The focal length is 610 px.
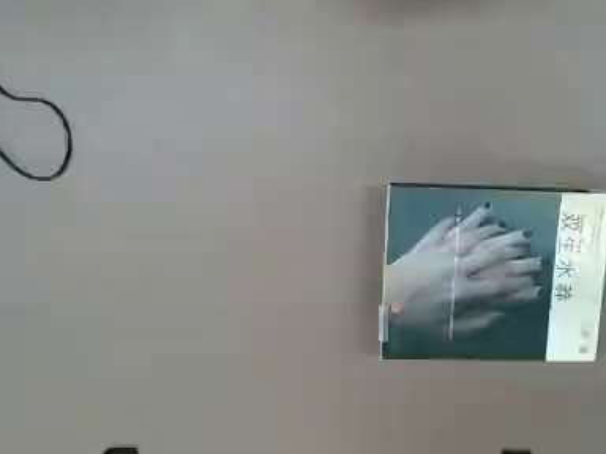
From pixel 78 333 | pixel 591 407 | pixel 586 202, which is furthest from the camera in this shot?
pixel 78 333

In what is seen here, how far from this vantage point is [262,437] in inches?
24.69

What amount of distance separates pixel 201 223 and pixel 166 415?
20.5 centimetres

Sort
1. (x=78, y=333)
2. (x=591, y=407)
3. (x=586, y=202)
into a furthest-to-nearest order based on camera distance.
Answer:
1. (x=78, y=333)
2. (x=591, y=407)
3. (x=586, y=202)

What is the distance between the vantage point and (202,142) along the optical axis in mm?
592

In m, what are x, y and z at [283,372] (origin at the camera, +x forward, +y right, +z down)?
(0.616, -0.019, 0.148)

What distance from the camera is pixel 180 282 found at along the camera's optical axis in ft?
2.013

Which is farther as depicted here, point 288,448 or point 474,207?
point 288,448

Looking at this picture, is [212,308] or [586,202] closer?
[586,202]

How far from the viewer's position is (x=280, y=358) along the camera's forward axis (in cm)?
61.4

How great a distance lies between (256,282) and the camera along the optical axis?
23.84 inches

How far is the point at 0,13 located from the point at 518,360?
58.1 cm

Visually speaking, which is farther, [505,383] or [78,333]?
[78,333]

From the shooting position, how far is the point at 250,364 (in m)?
0.618

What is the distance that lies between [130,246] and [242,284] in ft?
0.378

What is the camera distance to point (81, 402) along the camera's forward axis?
2.113ft

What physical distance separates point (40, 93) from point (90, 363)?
10.55 inches

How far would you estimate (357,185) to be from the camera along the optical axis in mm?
583

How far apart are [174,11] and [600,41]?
386 mm

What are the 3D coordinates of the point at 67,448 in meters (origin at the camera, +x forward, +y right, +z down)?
(0.653, -0.248, 0.234)

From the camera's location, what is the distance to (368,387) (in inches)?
23.96

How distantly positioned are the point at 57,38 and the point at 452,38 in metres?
0.362

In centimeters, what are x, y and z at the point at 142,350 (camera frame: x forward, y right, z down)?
(62.8, -16.1, 12.6)
